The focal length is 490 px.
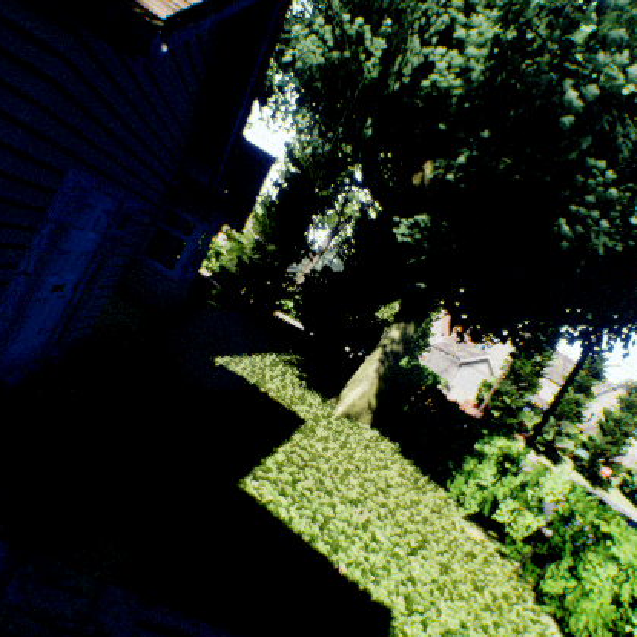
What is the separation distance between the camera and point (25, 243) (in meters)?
4.04

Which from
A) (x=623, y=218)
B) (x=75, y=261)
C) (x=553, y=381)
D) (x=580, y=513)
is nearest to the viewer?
(x=75, y=261)

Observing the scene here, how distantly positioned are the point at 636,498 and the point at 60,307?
6066cm

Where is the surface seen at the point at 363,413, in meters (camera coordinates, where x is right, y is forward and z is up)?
(1.22, 13.12, -2.63)

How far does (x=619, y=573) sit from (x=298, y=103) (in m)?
10.4

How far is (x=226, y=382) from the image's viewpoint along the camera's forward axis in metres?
9.27

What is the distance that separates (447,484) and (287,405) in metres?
3.99

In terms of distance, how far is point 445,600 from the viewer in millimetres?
5591

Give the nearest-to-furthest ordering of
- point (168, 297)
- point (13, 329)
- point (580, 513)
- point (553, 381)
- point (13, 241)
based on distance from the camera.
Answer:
point (13, 241), point (13, 329), point (580, 513), point (168, 297), point (553, 381)

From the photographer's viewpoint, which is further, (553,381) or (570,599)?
(553,381)

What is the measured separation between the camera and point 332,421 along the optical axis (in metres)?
11.6

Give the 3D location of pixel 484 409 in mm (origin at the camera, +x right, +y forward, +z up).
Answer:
(14742, 42797, -8211)

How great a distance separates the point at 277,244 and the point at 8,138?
54.6 ft

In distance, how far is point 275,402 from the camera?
10.0 metres

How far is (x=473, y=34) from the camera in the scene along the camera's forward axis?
7705 millimetres

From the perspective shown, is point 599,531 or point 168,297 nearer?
point 599,531

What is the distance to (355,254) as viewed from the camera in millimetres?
20613

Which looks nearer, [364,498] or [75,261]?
[75,261]

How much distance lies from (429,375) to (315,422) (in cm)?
4679

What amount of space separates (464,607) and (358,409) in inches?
296

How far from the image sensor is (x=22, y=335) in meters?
5.08

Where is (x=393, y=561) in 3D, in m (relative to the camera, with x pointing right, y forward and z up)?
(0.93, 5.84, -3.02)

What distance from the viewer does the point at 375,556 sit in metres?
5.79
